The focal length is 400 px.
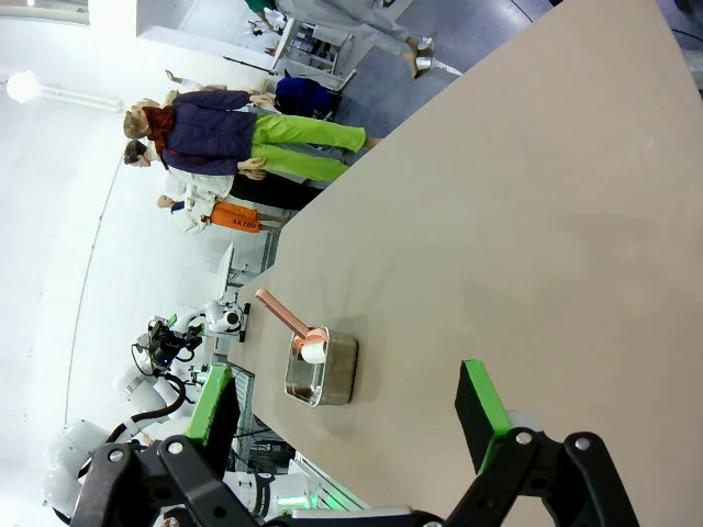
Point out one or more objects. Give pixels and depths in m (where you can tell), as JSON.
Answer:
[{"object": "table", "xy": [527, 220], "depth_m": 0.359}, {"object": "pan", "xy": [321, 372]}]

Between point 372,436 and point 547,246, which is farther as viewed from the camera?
point 372,436

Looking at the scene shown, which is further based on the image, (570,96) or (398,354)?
(398,354)

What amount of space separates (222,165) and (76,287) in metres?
3.126

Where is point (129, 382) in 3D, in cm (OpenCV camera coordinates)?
(-61.3, 30.7, 94.7)

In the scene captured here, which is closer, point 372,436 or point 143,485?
point 143,485

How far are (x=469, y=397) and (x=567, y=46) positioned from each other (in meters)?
0.399

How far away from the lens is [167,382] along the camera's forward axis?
3.402ft

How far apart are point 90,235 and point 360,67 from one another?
11.880ft

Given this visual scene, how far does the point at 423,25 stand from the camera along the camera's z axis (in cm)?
259.2

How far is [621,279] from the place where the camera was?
0.833 feet

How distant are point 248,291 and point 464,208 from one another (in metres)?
2.526

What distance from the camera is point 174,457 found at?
8.7 cm

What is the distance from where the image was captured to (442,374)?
42.1cm

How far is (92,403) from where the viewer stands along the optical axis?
378.2 cm

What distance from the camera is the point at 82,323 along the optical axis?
3.871 metres

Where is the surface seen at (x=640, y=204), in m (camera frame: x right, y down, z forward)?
(0.221, -0.051, 0.247)

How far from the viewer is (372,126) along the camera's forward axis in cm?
298.9
